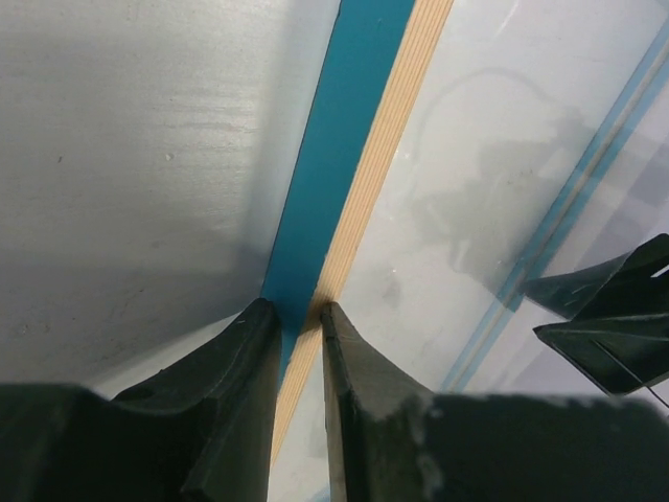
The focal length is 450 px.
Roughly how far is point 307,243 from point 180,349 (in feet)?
0.169

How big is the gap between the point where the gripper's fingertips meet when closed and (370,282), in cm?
6.9

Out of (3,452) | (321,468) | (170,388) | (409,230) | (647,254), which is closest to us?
(3,452)

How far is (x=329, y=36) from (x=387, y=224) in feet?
0.299

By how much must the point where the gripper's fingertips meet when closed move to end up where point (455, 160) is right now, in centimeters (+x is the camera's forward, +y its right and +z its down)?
(5.5, 6.6, -5.9)

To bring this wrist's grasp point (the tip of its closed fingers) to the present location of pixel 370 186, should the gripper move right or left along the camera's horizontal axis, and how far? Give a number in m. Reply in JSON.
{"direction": "right", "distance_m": 0.023}

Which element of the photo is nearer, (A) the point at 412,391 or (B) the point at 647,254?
(A) the point at 412,391

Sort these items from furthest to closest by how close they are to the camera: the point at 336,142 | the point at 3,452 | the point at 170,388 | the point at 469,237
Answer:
the point at 469,237, the point at 336,142, the point at 170,388, the point at 3,452

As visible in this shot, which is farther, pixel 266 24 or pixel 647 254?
pixel 647 254

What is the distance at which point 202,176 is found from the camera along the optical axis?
106 mm

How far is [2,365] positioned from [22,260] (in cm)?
2.8

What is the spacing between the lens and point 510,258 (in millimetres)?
386

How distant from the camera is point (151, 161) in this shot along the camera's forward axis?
9.4cm

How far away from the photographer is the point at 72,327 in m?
0.103

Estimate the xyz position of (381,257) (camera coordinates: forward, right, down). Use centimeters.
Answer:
(20.3, 2.0, 0.3)

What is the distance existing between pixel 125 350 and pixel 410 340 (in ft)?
0.721

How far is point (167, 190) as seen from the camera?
0.333 feet

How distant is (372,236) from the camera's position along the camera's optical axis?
0.610 feet

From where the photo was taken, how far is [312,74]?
11.4cm

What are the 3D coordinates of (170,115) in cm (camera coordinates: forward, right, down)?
(9.2, -3.4, -2.8)

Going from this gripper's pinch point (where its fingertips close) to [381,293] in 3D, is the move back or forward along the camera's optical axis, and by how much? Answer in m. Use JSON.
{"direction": "forward", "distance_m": 0.077}

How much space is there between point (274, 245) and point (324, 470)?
0.262 meters

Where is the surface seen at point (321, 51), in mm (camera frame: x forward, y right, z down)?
(112, -3, -49)

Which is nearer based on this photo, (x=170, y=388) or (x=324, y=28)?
(x=170, y=388)

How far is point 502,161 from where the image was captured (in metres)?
0.244

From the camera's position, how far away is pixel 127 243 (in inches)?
3.99

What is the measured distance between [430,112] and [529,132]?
0.111 meters
